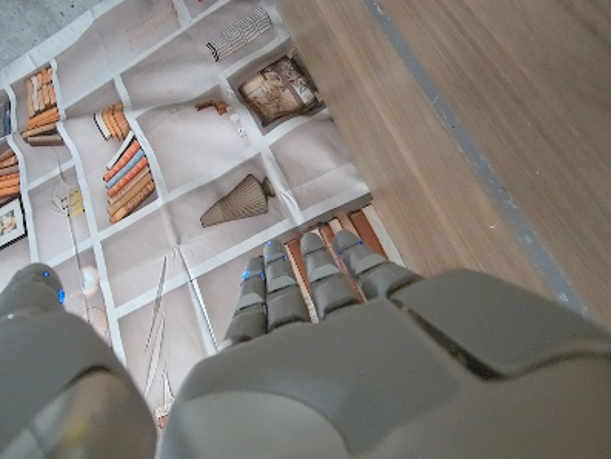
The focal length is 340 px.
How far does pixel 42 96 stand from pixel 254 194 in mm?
633

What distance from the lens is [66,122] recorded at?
692 millimetres

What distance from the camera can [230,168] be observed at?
609 mm

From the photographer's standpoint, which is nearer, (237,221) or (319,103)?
(237,221)

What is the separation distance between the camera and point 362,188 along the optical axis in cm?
57.2

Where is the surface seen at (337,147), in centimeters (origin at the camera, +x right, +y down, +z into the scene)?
(4.7, -12.5, 59.6)

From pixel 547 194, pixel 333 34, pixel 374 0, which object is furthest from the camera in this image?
pixel 333 34

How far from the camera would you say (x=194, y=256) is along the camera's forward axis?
0.557 metres

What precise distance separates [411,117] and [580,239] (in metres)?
0.170

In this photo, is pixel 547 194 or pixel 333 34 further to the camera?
pixel 333 34

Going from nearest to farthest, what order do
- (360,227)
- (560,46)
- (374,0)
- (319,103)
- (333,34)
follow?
(560,46)
(374,0)
(333,34)
(360,227)
(319,103)

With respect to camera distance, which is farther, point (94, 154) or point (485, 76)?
point (94, 154)

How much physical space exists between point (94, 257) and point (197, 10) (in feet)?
1.818

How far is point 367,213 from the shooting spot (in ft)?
1.826

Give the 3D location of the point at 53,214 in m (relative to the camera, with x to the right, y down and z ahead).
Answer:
(-0.522, -0.029, 0.626)

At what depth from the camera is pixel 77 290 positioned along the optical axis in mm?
560

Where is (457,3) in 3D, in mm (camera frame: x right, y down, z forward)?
(89, -126, 237)

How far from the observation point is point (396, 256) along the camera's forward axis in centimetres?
53.4

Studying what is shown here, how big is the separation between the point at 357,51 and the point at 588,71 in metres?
0.261

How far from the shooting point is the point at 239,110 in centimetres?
63.3

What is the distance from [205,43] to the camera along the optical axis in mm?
723

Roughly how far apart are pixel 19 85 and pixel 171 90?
1.542 ft

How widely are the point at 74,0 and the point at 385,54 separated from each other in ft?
2.881
